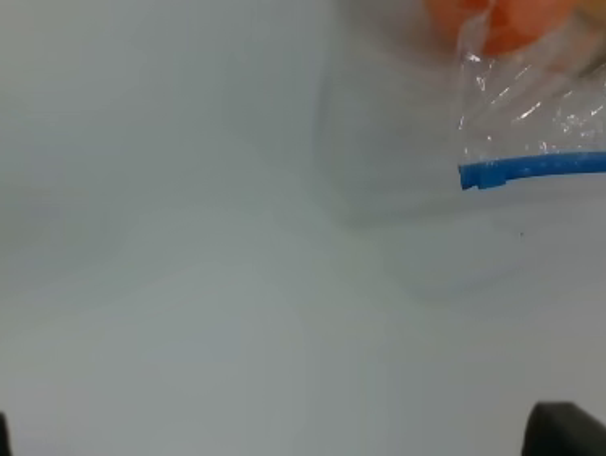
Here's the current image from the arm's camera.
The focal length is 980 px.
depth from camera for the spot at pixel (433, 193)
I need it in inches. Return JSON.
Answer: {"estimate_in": 18.3}
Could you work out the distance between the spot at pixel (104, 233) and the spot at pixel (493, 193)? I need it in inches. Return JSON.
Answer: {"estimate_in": 7.3}
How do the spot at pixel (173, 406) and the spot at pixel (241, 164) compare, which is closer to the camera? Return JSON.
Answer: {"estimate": "spot at pixel (173, 406)"}
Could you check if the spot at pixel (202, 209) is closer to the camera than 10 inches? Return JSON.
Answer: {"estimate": false}
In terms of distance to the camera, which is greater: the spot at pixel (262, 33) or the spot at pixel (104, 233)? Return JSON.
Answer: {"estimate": "spot at pixel (262, 33)"}
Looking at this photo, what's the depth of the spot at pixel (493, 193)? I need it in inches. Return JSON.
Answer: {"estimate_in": 18.6}
